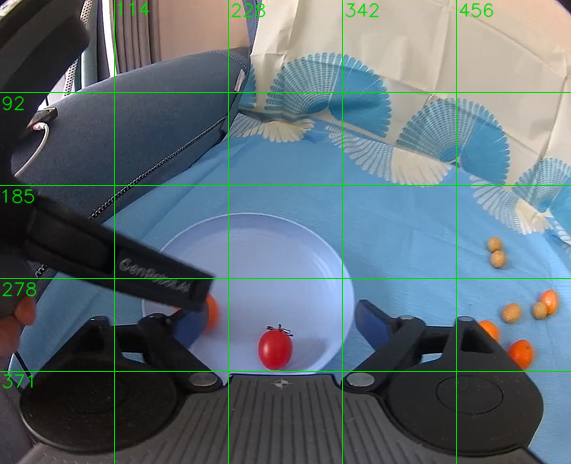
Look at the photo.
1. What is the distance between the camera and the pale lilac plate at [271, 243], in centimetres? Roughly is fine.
29 centimeters
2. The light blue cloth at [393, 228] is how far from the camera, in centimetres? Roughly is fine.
35 centimeters
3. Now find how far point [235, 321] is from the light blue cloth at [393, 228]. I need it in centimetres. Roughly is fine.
24 centimeters
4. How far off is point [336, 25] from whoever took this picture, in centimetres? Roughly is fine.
40 centimeters
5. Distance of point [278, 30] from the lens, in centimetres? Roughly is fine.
42 centimeters
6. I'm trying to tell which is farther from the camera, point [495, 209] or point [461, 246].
Point [495, 209]
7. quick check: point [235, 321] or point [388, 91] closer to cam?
Point [235, 321]
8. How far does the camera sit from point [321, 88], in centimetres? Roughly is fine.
47 centimeters
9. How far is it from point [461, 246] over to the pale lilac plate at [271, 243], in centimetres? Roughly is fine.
28 centimeters
